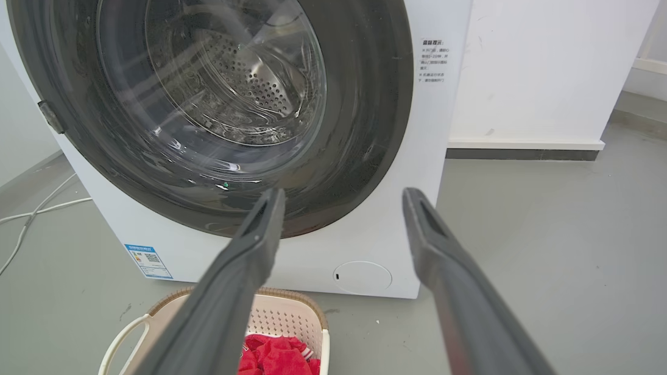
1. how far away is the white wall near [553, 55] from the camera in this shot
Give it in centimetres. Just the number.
83.7
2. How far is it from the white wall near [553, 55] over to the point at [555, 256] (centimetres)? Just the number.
57.2
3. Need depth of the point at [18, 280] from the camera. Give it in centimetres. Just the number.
78.4
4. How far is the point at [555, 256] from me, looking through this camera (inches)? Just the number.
28.2
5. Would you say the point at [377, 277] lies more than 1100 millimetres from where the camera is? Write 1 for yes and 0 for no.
0
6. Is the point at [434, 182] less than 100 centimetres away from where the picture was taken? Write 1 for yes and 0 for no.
1
